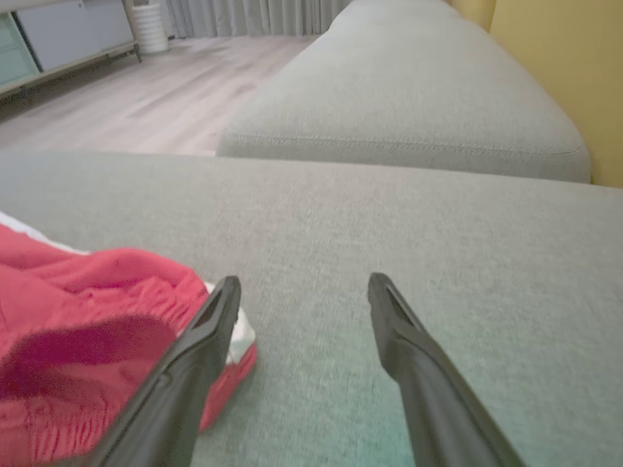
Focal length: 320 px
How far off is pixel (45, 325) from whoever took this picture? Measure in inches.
Looks like 4.6 in.
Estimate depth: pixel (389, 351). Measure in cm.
Depth: 8.2 cm.
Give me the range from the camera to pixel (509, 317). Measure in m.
That's 0.162 m.
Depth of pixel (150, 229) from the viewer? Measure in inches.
I'd estimate 8.9 in.
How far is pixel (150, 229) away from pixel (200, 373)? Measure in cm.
Around 18.3 cm.
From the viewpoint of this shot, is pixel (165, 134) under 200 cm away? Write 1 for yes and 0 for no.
1
